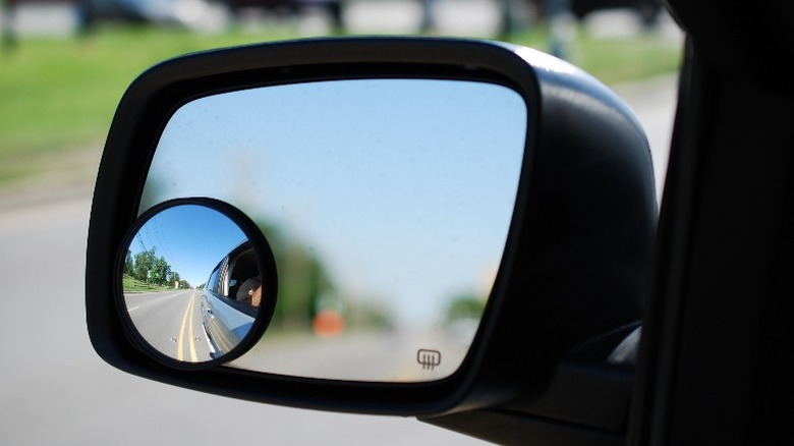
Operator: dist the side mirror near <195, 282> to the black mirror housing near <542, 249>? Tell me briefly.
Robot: About 6 inches.
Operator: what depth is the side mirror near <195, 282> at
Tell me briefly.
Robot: 31 inches or so.
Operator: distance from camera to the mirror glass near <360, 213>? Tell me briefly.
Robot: Looks like 32 inches.
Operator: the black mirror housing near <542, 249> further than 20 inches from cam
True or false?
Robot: True
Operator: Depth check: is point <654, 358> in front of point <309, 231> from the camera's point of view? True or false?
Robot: True
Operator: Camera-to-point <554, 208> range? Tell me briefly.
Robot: Around 29 inches.
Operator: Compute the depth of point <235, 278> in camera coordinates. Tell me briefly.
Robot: Looks like 31 inches.
